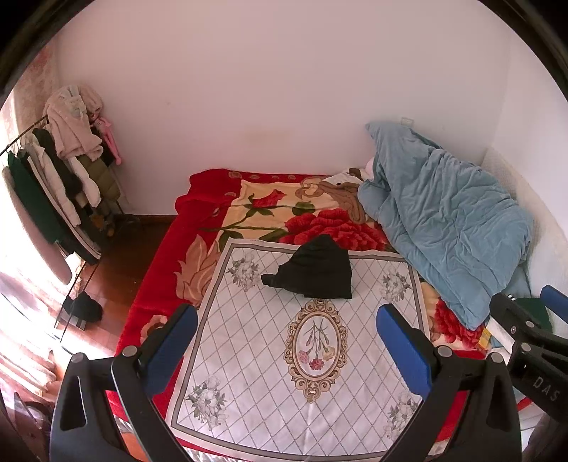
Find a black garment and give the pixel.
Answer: column 314, row 270
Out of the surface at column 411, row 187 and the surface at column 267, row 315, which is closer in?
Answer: the surface at column 267, row 315
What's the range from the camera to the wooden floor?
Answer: 53.6 inches
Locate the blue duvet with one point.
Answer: column 440, row 220
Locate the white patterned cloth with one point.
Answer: column 270, row 355
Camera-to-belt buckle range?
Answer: belt buckle not visible
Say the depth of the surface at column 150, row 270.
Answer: 31.9 inches
